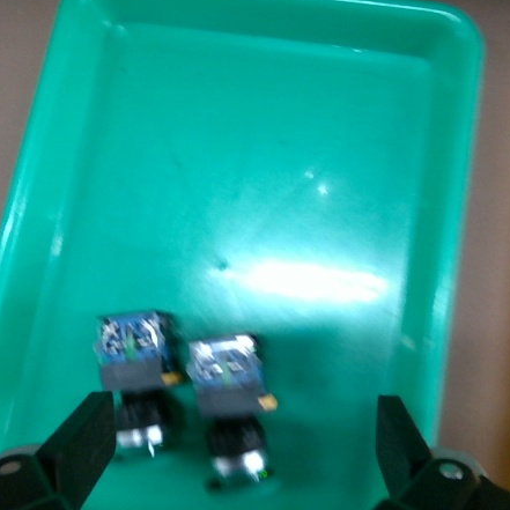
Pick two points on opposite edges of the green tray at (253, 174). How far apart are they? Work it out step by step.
Physical size ≈ 25.2 cm
Opposite edges: (0, 229), (455, 285)
Apparent size = sqrt((455 - 0)^2 + (285 - 229)^2) = 458 px
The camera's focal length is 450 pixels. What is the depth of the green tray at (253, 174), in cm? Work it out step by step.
Depth = focal length * physical size / apparent size = 450 * 25.2 / 458 = 24.8 cm
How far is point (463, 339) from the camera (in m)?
0.249
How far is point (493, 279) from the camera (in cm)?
25.3
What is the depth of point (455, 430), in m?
0.242
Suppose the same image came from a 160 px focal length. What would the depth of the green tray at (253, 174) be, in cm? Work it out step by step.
Depth = focal length * physical size / apparent size = 160 * 25.2 / 458 = 8.8 cm
